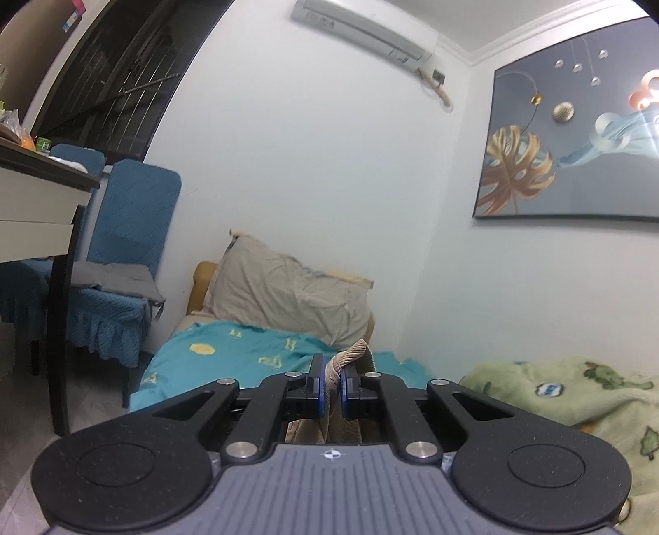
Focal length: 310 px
can see the grey pillow:
True.
the spot at pixel <339, 269> depth (from camera) (m):
1.47
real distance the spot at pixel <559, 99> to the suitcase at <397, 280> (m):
Not in the image.
